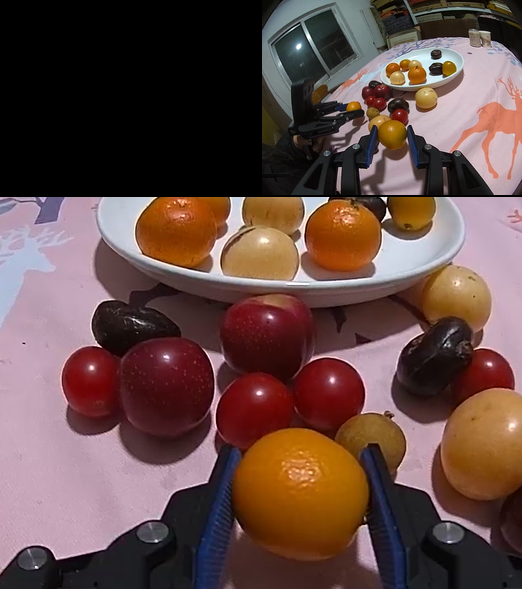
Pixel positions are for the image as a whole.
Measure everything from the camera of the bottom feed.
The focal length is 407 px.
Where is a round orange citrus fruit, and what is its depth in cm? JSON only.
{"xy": [300, 492], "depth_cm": 9.3}
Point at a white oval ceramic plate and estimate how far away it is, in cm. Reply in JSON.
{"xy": [122, 218], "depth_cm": 24.8}
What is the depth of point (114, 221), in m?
0.236
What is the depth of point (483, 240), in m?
0.311
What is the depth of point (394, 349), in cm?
20.4
